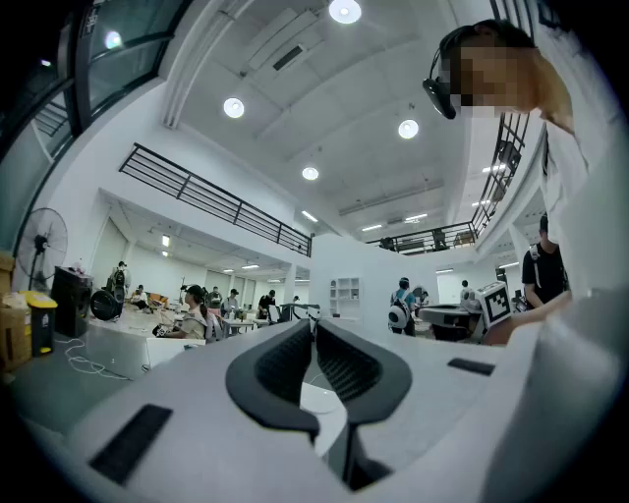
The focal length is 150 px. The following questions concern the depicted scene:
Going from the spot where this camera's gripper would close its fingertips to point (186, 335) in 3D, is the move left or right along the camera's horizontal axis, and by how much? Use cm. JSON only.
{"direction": "left", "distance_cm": 136.4}

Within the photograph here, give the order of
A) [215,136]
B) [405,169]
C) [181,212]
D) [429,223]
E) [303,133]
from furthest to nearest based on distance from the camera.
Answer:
1. [429,223]
2. [405,169]
3. [303,133]
4. [215,136]
5. [181,212]

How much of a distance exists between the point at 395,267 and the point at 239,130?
20.654ft

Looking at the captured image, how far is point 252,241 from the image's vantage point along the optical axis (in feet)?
12.688

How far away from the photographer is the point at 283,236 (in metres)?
4.981

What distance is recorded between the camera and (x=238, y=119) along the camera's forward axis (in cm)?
341.4

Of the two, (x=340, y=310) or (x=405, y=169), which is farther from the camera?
(x=405, y=169)

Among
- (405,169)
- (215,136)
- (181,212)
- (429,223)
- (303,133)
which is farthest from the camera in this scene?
(429,223)

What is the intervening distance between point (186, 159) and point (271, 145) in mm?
2879

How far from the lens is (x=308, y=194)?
613.2 centimetres

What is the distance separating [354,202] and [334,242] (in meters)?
3.131

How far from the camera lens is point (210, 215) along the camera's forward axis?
3.043 m

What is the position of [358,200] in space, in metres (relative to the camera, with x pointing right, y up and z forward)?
(2.244, 2.363, 6.883)

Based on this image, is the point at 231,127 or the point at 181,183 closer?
the point at 181,183

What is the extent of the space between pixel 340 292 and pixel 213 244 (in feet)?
12.847

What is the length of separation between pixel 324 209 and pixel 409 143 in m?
4.454

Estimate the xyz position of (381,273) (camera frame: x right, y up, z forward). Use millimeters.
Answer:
(1932, -684, 3870)

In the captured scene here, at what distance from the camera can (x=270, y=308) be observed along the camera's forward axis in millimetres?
3420

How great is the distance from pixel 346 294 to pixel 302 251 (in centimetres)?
241.6

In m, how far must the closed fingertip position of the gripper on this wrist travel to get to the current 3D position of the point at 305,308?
4.112

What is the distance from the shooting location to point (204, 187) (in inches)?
120.17

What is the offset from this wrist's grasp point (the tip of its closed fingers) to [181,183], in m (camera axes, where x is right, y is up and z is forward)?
(-3.006, 1.566, 2.458)

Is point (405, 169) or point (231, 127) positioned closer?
point (231, 127)

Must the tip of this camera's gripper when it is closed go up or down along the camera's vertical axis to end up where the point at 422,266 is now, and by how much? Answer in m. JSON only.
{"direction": "down", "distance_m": 0.408}

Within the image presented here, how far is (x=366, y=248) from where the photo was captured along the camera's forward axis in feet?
14.515

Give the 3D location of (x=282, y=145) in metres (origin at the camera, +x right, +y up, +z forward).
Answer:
(-1.037, 3.613, 4.516)

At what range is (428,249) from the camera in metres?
4.947
